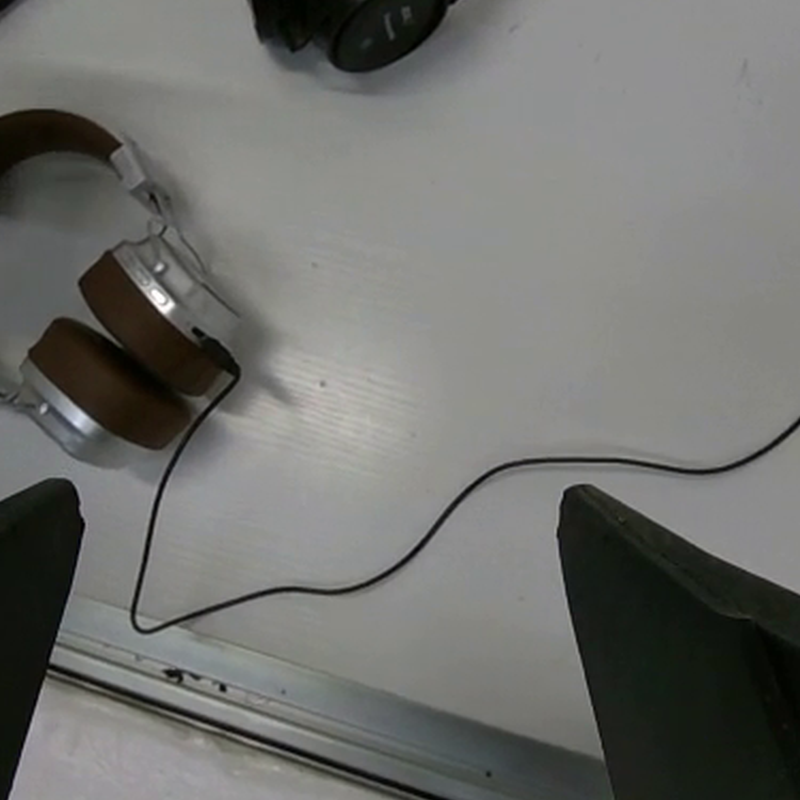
Operator: By how much, and which way, is the headphones @ (368, 3) off to the side of the gripper?
Robot: 0.5 in right.
Operator: Estimate the straight-line distance from the gripper tips to the brown headband @ (18, 137).
Options: 121.1 in | 15.1 in | 30.2 in | 60.5 in
Robot: 15.1 in
Operator: Report the distance the headphones @ (368, 3) lies ahead of the fingertips along the gripper's heading.
Options: 41.0 in | 22.2 in | 75.7 in | 12.0 in
Robot: 12.0 in
